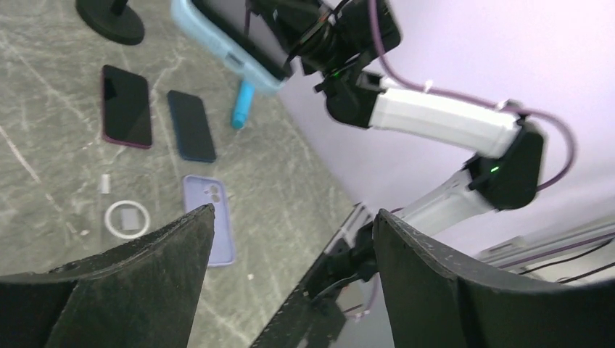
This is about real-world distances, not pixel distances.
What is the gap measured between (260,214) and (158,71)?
333 mm

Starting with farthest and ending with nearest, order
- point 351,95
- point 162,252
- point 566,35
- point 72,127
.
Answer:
point 566,35, point 72,127, point 351,95, point 162,252

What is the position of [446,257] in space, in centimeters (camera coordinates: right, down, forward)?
(3.9, 2.3, 8.7)

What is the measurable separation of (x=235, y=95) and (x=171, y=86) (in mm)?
164

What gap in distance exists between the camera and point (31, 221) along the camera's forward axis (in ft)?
1.118

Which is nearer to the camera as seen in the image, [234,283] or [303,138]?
[234,283]

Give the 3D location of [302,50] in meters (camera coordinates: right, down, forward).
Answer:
(-0.004, -0.139, 0.346)

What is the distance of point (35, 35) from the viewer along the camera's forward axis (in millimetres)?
449

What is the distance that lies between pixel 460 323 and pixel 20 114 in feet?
1.682

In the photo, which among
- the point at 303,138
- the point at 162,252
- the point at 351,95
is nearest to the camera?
the point at 162,252

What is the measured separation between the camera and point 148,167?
0.475 meters

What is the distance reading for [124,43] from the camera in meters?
0.559

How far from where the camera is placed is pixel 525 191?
16.25 inches

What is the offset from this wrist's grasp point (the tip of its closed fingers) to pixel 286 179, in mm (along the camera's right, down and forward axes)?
(-39, -10, 566)

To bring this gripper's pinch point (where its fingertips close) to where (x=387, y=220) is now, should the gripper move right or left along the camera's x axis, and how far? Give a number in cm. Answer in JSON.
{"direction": "right", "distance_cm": 3.8}

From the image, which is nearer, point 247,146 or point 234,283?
point 234,283

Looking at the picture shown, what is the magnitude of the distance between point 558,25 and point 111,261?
2.771ft

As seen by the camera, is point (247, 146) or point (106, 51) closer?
point (106, 51)

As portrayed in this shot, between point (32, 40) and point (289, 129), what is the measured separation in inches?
20.65

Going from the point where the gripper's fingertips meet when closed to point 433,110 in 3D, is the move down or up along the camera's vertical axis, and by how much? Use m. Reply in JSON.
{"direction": "up", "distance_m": 0.099}

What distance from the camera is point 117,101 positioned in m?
0.487

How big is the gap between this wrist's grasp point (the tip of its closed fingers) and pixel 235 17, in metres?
0.118

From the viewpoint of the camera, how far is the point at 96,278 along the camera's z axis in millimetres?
67

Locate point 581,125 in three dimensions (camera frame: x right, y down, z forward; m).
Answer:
(0.597, -0.109, 0.673)

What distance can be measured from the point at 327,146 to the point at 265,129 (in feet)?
0.688

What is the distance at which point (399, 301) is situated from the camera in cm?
10.8

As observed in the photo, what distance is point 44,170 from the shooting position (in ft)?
1.225
